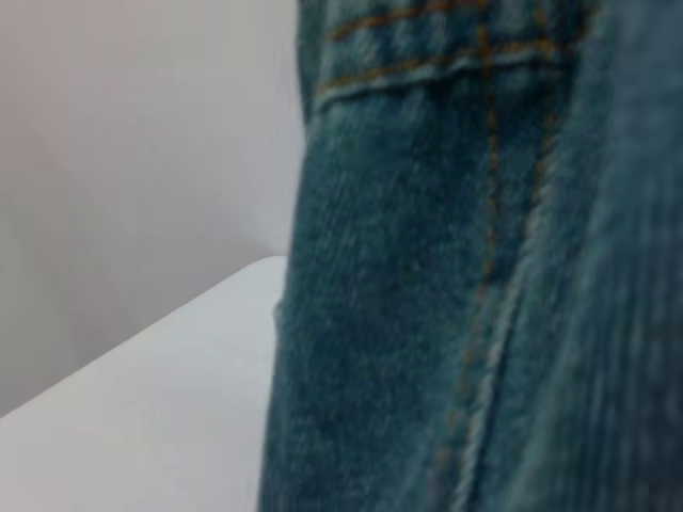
[request] Quick one: depth of the spot at (243, 161) (m)? Just the number.
[reply] 0.696
[request] ok so the spot at (110, 478) and the spot at (207, 344), which one is further away from the camera in this shot
[reply] spot at (207, 344)
[request] Camera-to-spot at (216, 333) range (m)? Just the number.
[reply] 0.589
[request] What's the distance between the spot at (110, 478) and the spot at (26, 298) (m)? Just the number.
[reply] 0.978
